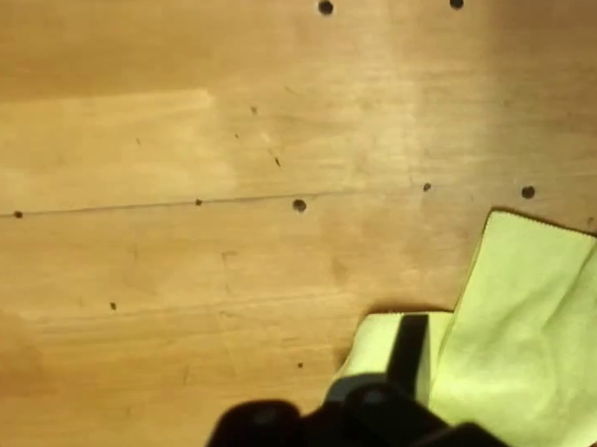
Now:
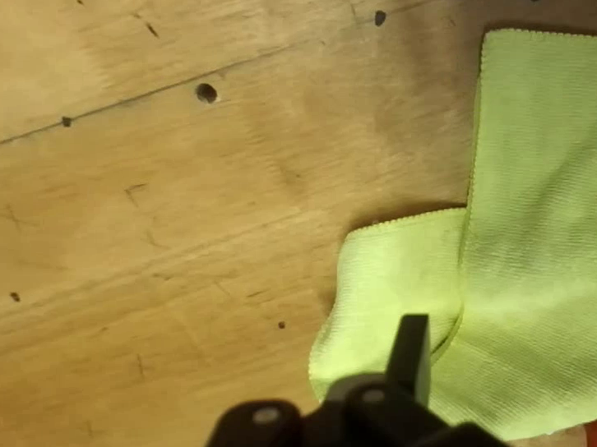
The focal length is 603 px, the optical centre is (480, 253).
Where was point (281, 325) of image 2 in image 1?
[300, 365]
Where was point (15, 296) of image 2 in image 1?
[113, 305]
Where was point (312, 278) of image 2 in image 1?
[333, 338]
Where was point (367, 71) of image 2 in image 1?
[410, 215]
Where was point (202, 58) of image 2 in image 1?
[304, 185]
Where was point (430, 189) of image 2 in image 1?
[431, 296]
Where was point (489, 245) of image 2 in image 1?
[463, 343]
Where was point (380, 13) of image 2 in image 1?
[427, 184]
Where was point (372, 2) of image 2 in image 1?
[424, 177]
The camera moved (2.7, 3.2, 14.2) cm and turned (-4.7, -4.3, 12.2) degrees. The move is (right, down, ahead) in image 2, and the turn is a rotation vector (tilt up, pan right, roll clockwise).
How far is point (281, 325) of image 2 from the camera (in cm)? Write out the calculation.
Match in image 1: (300, 365)
Lens distortion: small
Without the rotation = (300, 365) rotated by (4.7, 4.3, -12.2) degrees = (372, 343)
Parallax in x = 372 − 281 = 91 px
Pixels from centre = 372 − 480 = -108 px
Depth = (focal length × move right − pixels from centre × move ahead) / parallax = (603 × 2.7 − (-108) × 14.2) / 91 = (1628.1 − (-1533.6)) / 91 = 3161.7 / 91 = 34.7 cm
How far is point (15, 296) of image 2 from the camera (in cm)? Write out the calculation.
Match in image 1: (113, 305)
Lens distortion: small
Without the rotation = (113, 305) rotated by (4.7, 4.3, -12.2) degrees = (188, 323)
Parallax in x = 188 − 15 = 173 px
Pixels from centre = 188 − 480 = -292 px
Depth = (focal length × move right − pixels from centre × move ahead) / parallax = (603 × 2.7 − (-292) × 14.2) / 173 = (1628.1 − (-4146.4)) / 173 = 5774.5 / 173 = 33.4 cm
